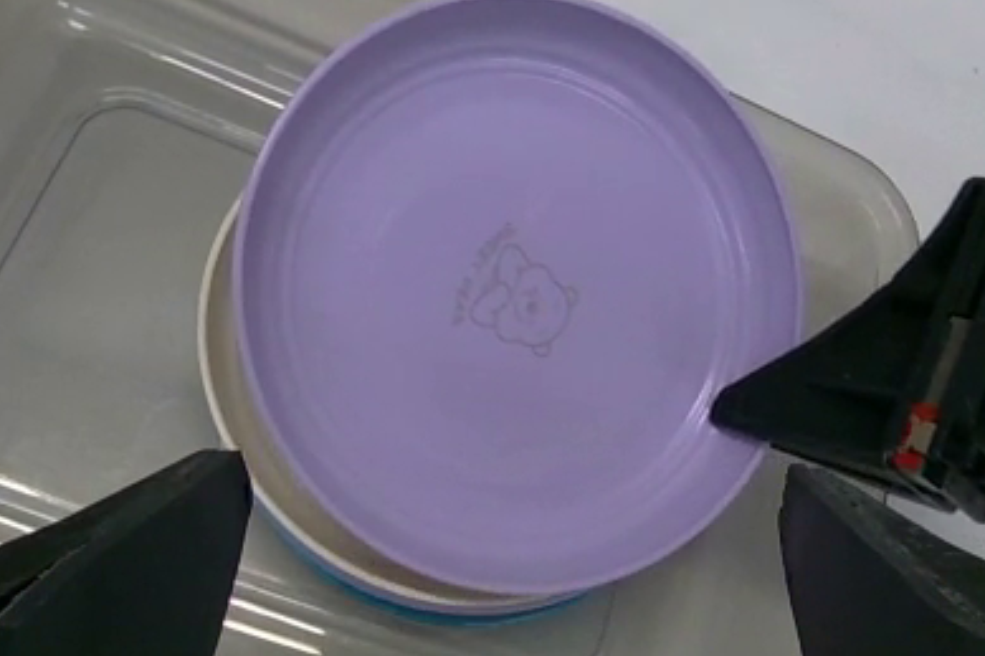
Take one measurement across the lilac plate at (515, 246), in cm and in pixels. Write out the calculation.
Actual size ≈ 19.8 cm
Opposite edges: (423, 574), (604, 7)
Size in the image = √((604 - 423)² + (574 - 7)²) = 595 px
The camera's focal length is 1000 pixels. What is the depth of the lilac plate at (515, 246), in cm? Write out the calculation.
Distance = focal length × actual size / size in the image = 1000 × 19.8 / 595 = 33.3 cm
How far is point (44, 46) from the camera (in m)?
0.432
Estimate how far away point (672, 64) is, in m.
0.346
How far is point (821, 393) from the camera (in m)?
0.325
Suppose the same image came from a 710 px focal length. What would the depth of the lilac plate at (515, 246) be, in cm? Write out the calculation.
Distance = focal length × actual size / size in the image = 710 × 19.8 / 595 = 23.6 cm
